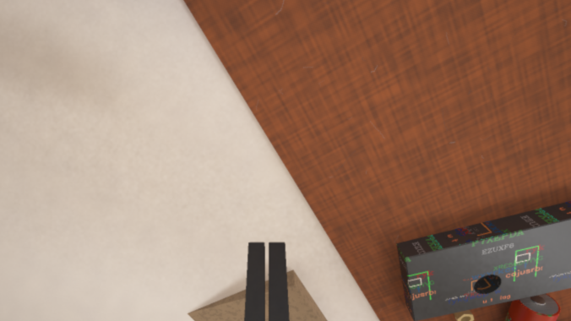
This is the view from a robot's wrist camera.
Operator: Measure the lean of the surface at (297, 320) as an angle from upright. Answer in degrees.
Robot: 81°
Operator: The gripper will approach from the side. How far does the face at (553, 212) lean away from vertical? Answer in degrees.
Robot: 0°
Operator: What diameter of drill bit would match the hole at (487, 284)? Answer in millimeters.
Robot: 15mm
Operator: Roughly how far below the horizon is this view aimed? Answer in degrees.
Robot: 65°
